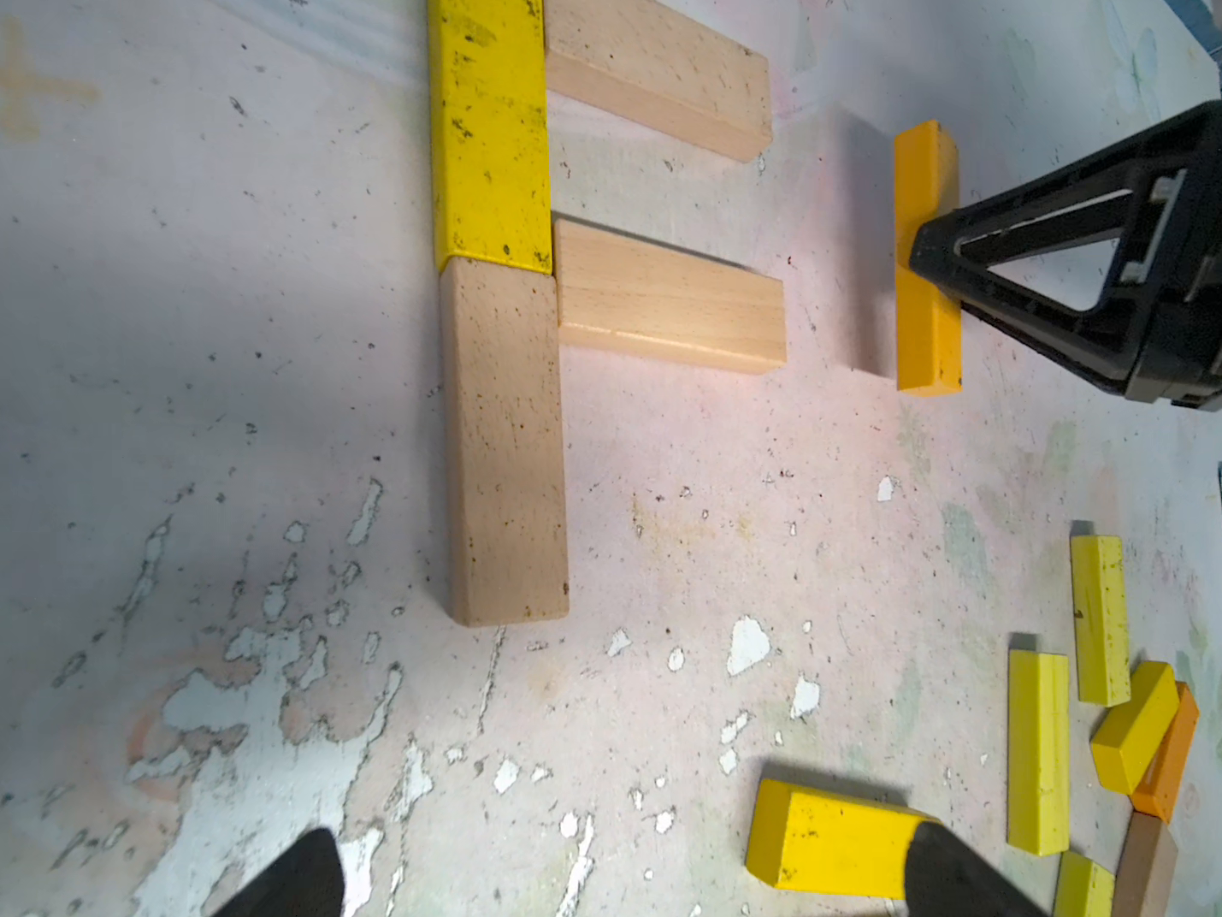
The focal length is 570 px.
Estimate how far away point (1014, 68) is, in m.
0.336
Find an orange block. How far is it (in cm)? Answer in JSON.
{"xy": [1157, 793], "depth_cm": 34.5}
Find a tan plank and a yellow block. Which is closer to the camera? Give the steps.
Tan plank: at (633, 58), depth: about 17.9 cm
Yellow block: at (490, 137), depth: about 15.3 cm
Compare the depths: 15.3 < 17.9
Closer to the camera: yellow block
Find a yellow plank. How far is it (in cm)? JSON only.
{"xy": [1037, 671], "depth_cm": 28.2}
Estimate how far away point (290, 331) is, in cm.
13.8
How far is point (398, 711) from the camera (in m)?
0.145
